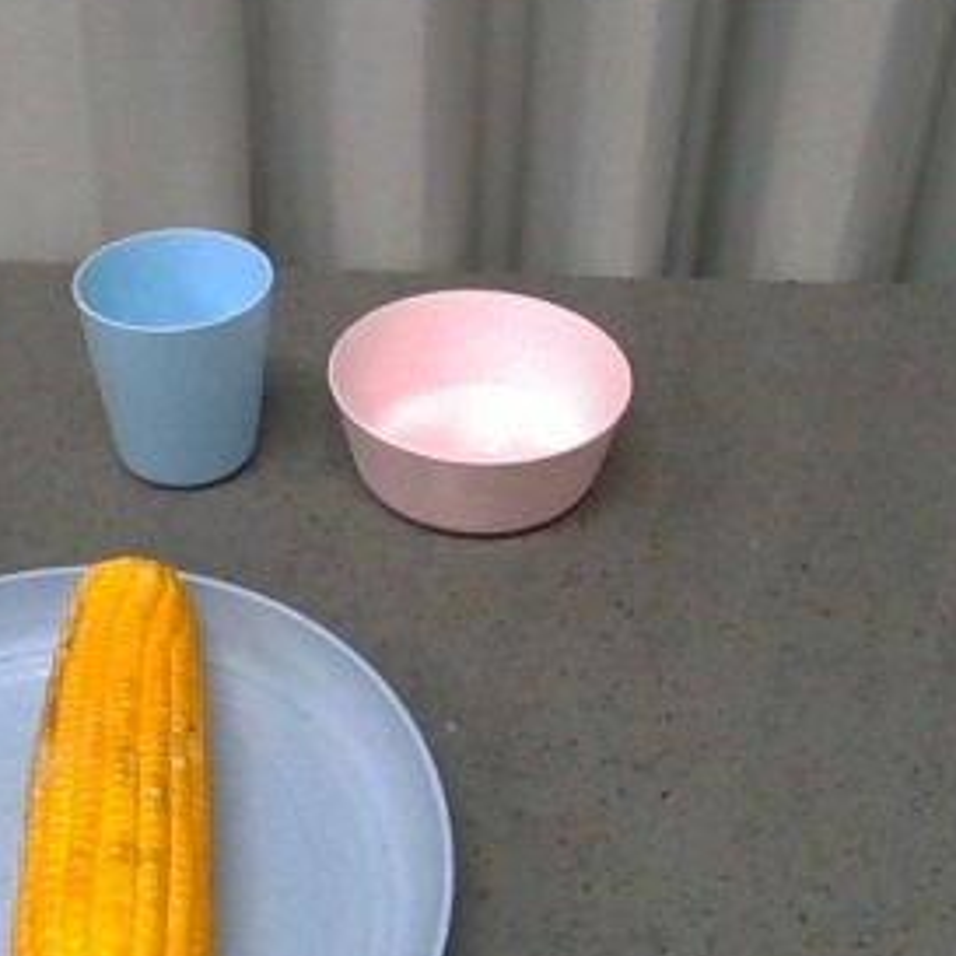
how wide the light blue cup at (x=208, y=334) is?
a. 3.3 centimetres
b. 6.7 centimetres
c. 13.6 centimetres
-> b.
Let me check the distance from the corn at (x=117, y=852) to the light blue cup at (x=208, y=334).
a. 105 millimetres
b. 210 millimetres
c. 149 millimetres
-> b.
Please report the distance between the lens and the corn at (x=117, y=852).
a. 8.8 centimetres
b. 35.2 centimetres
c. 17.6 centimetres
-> b.
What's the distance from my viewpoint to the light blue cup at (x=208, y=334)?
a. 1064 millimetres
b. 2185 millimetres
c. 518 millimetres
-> c.
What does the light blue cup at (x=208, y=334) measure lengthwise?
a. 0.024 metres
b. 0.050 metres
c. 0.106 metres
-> c.
